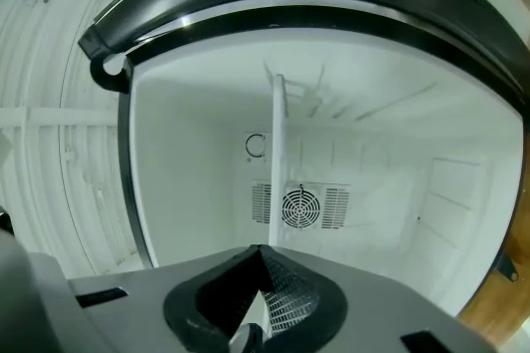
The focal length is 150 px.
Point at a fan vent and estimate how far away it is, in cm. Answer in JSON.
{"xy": [301, 206], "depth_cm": 28.9}
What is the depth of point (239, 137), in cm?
28.8
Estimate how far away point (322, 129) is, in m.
0.263
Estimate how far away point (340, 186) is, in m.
0.271
